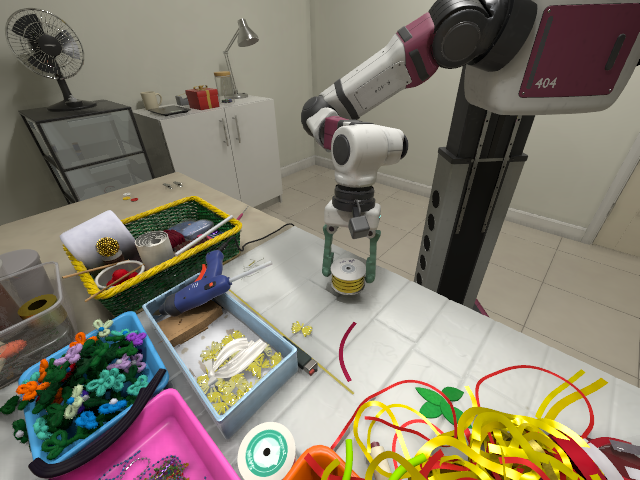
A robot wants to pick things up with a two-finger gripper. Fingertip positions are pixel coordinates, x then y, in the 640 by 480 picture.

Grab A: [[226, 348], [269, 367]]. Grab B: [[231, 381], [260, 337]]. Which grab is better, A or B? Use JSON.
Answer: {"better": "A", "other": "finger_hits_object"}

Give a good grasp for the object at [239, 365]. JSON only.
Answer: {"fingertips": [[215, 354], [257, 384]]}

